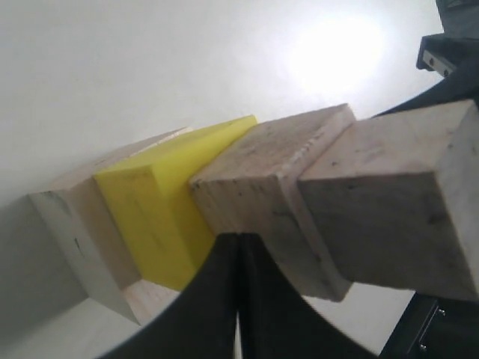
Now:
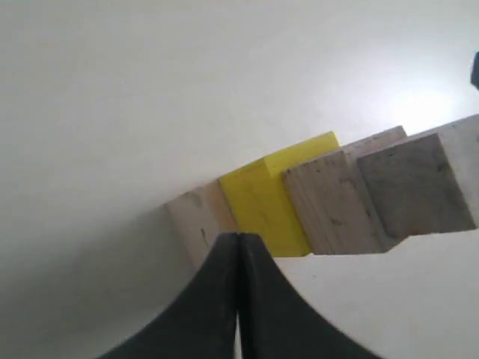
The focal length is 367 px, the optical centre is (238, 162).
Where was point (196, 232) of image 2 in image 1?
[69, 238]
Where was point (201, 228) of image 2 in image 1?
[74, 236]
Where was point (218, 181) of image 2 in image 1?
[94, 179]
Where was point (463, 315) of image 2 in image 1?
hidden
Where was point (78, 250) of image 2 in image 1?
out of view
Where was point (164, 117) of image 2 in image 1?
[19, 69]
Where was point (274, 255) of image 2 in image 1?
[171, 285]
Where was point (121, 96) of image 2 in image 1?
out of view
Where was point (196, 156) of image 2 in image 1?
[73, 124]
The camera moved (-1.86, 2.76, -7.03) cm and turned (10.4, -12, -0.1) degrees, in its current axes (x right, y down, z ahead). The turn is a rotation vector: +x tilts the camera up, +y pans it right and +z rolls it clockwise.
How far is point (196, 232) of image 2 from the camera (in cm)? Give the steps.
Match in image 1: (69, 238)
Lens distortion: small
Without the rotation = (69, 238) rotated by (-10.4, 12, 0.1) degrees = (149, 303)
Disparity in y = 303 - 232 = 71 px
Pixels from centre = 303 - 162 = 141 px
Depth = (focal length * move down - pixels from centre * move ahead) / disparity = (367 * 2.76 - 141 * (-7.03)) / 71 = (1012.92 - (-991.23)) / 71 = 2004.15 / 71 = 28.2 cm
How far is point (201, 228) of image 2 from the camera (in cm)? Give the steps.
Match in image 1: (74, 236)
Lens distortion: small
Without the rotation = (74, 236) rotated by (-10.4, 12, 0.1) degrees = (153, 301)
Disparity in y = 301 - 228 = 73 px
Pixels from centre = 301 - 162 = 139 px
Depth = (focal length * move down - pixels from centre * move ahead) / disparity = (367 * 2.76 - 139 * (-7.03)) / 73 = (1012.92 - (-977.17)) / 73 = 1990.09 / 73 = 27.3 cm
